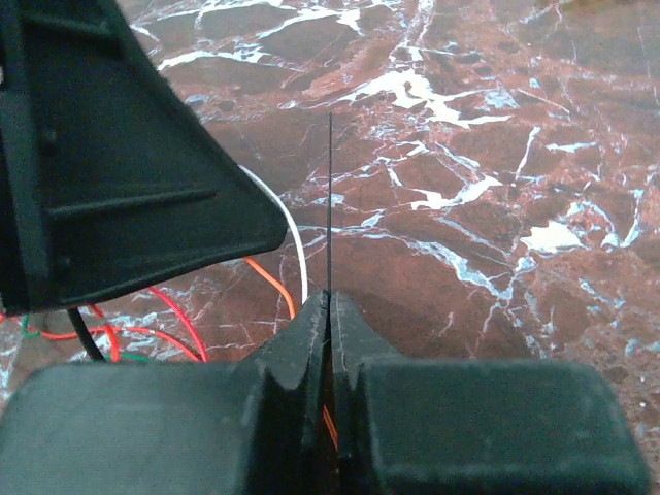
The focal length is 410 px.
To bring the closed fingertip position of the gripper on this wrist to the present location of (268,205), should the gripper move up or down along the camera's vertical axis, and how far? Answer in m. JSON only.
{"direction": "up", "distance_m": 0.033}

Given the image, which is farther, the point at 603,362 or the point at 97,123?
the point at 603,362

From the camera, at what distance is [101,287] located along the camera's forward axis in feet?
0.34

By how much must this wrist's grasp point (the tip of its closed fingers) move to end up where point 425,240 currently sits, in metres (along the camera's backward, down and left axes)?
(-0.026, -0.022, -0.046)

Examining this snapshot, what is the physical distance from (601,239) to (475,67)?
0.13 m

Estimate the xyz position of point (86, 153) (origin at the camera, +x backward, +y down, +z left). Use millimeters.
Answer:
(-97, -24, 60)

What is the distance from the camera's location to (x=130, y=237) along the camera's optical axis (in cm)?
11.0

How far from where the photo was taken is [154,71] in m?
0.10

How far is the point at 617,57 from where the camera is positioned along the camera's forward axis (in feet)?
0.73

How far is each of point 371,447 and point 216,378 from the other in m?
0.01

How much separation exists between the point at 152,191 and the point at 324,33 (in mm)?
233

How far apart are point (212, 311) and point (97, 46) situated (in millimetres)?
109

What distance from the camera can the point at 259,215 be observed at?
0.14 metres

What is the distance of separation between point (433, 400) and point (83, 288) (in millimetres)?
98

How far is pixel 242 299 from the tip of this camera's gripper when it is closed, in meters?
0.04

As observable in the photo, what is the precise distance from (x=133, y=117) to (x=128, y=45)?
1.7cm

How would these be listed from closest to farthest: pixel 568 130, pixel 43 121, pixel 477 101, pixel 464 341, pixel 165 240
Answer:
pixel 43 121 < pixel 165 240 < pixel 464 341 < pixel 568 130 < pixel 477 101

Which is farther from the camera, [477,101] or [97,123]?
[477,101]

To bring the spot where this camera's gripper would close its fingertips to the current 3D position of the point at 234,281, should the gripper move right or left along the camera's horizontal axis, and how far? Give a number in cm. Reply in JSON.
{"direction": "left", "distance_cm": 3.8}

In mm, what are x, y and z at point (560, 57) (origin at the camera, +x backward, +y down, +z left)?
(-230, -111, -131)

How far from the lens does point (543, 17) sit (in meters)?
0.26

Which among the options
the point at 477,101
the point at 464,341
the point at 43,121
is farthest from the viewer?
the point at 477,101

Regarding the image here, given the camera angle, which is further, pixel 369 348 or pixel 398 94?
pixel 398 94

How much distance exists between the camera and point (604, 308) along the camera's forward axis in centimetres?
14.4

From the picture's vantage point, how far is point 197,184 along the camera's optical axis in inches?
4.66

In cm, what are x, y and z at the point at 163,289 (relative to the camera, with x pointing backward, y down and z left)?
(-18.3, 1.8, 7.7)

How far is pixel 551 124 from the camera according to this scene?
7.94 inches
